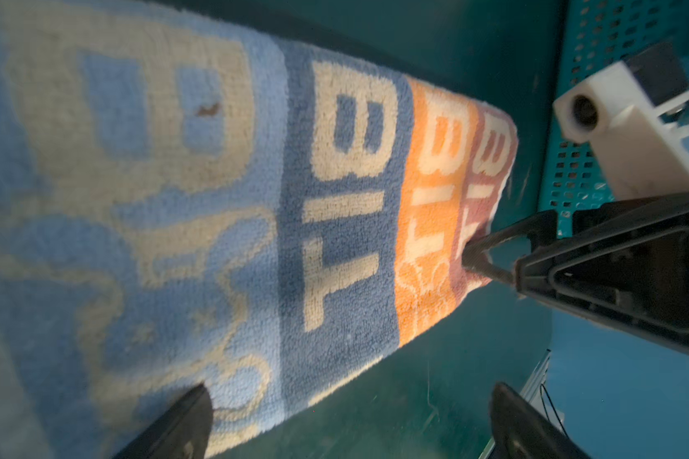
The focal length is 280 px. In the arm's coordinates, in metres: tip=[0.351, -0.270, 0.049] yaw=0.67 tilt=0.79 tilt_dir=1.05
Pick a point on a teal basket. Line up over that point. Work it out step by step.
Teal basket: at (637, 5)
Spot straight below the gripper: (304, 344)
Gap right in the picture ≈ 0.327 m
Gap up in the picture ≈ 0.199 m
Picture right, in the arm's axes = (cos(yaw), sin(yaw)) = (cos(0.67), sin(0.67)) = (0.784, 0.621)
Picture up, in the arm's axes = (-sin(yaw), cos(yaw)) = (-0.621, 0.784)
Move = gap right × picture right + gap up × picture up = 0.327 × (0.784, 0.621) + 0.199 × (-0.621, 0.784) = (0.133, 0.359) m
Target = tip + move = (0.351, -0.270) + (0.133, 0.359) = (0.484, 0.089) m
Distance to move = √(0.133² + 0.359²) = 0.383 m
Lined up to begin with (within 0.02 m)? 0.383 ≥ 0.02, so no
